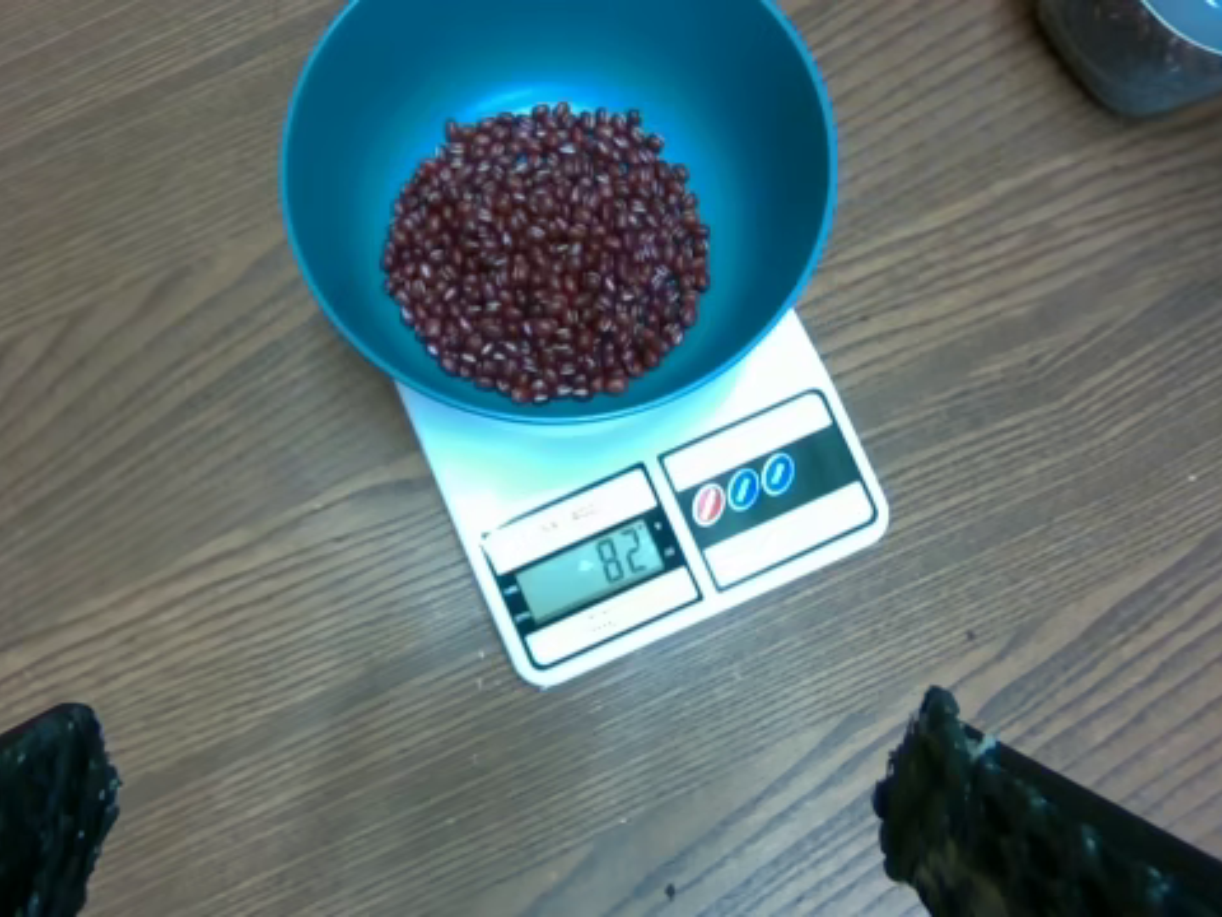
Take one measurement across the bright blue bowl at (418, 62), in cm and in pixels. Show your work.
True span: about 16.4 cm
Edge pixels: (283, 211), (831, 211)
Apparent span = 831 - 283 = 548 px
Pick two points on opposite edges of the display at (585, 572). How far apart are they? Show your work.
True span: about 5.1 cm
Edge pixels: (526, 598), (653, 543)
Apparent span = sqrt((653 - 526)^2 + (598 - 543)^2) = 138 px
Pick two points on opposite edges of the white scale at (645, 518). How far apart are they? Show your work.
True span: about 15.2 cm
Edge pixels: (463, 542), (832, 388)
Apparent span = sqrt((832 - 463)^2 + (542 - 388)^2) = 400 px
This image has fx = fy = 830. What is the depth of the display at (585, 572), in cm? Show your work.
Depth = focal length * true span / apparent span = 830 * 5.1 / 138 = 30.7 cm
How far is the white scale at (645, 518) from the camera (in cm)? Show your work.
Depth = focal length * true span / apparent span = 830 * 15.2 / 400 = 31.5 cm
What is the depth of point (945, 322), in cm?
34.0
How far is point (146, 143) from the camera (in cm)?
37.1
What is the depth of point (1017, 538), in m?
0.322
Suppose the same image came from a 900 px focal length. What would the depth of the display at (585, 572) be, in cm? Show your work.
Depth = focal length * true span / apparent span = 900 * 5.1 / 138 = 33.3 cm
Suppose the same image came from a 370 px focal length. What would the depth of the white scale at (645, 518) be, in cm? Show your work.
Depth = focal length * true span / apparent span = 370 * 15.2 / 400 = 14.1 cm
